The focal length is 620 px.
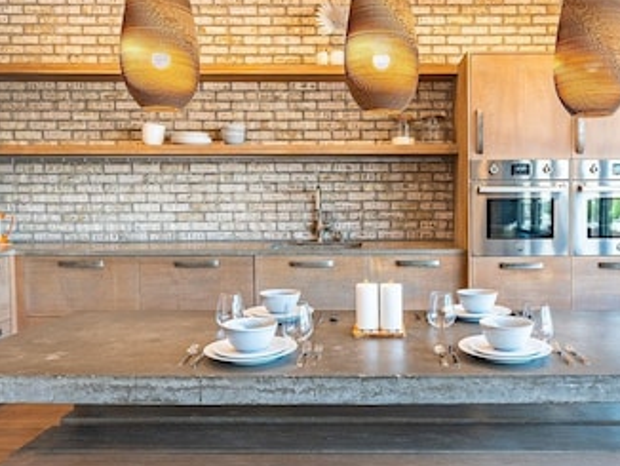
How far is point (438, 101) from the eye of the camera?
4396 mm

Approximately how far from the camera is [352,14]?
1858 millimetres

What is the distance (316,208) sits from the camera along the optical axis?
454 centimetres

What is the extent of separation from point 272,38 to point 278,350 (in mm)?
3207

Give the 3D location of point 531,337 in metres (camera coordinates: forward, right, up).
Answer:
(1.89, 0.71, -0.34)

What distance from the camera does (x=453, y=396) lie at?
157cm

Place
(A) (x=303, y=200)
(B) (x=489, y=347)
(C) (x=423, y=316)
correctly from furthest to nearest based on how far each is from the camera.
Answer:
(A) (x=303, y=200) → (C) (x=423, y=316) → (B) (x=489, y=347)

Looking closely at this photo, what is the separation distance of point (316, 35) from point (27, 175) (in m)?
2.33

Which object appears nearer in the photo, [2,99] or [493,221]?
[493,221]

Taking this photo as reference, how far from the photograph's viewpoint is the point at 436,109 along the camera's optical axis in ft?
14.4

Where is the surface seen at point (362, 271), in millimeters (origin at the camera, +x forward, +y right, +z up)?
(3929, 350, -245)

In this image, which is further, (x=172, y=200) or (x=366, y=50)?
(x=172, y=200)

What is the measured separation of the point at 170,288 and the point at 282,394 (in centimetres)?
258

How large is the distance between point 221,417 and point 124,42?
4.07ft

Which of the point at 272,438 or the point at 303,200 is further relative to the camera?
the point at 303,200

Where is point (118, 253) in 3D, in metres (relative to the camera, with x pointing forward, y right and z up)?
(4.11, -1.19, -0.13)

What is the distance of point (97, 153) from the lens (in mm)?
4282

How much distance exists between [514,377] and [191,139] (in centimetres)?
313

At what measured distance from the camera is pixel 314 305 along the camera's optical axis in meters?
4.02

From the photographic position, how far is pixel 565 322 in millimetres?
2198

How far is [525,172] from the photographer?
3717mm

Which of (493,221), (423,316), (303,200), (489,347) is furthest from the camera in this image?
(303,200)

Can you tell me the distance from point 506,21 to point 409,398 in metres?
3.53
